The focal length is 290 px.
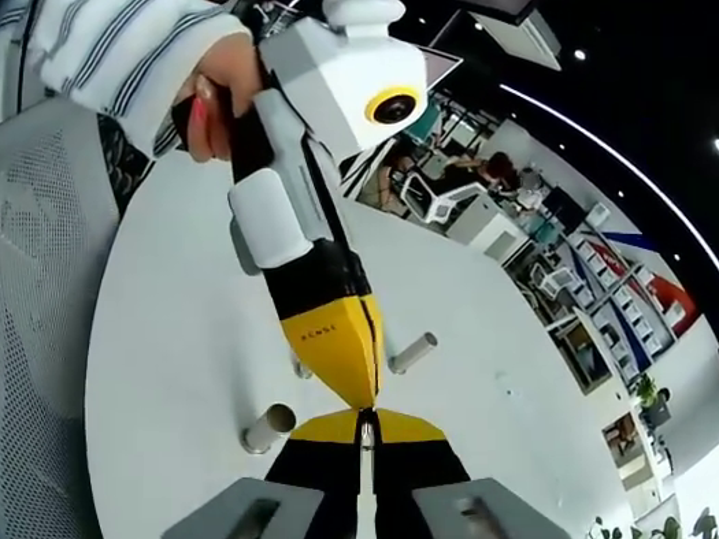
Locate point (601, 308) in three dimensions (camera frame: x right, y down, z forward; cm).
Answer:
(405.2, 59.1, 354.1)

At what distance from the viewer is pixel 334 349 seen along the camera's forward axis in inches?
3.90

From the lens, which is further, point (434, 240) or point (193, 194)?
point (434, 240)

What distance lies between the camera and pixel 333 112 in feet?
0.375

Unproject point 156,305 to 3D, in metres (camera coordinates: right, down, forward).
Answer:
(-0.183, 0.031, 0.214)

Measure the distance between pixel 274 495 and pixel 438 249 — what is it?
0.734 metres

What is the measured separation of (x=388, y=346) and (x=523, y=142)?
6336mm

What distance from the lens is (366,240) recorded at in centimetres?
53.4

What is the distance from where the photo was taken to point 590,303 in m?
3.724

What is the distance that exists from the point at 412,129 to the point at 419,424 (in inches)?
75.55

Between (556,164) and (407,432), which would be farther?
(556,164)

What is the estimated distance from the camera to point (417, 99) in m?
0.121

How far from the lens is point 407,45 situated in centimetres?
9.9

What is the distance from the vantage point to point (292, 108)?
0.104 metres

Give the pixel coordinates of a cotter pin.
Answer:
[364,430]

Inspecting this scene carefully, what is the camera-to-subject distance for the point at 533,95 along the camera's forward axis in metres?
3.611

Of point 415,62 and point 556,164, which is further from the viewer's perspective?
point 556,164

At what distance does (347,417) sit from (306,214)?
0.246 ft
